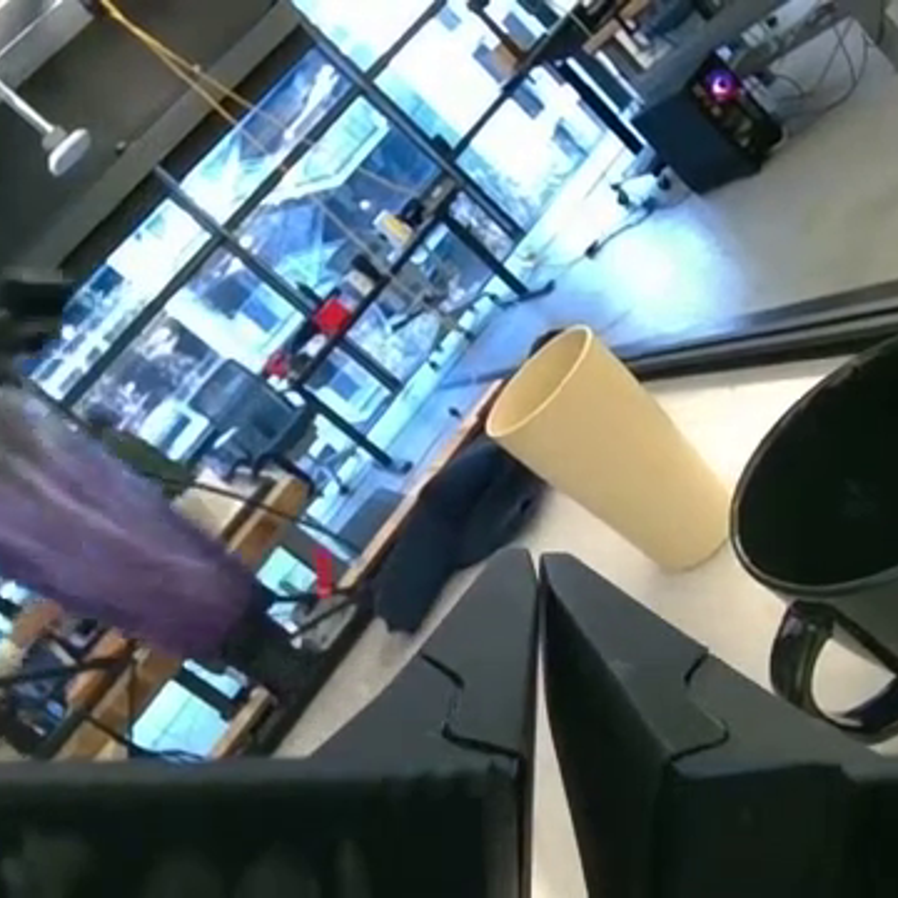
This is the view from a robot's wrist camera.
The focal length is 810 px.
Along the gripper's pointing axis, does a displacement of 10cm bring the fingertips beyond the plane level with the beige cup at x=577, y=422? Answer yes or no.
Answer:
No.
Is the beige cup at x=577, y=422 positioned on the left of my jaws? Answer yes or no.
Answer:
No.
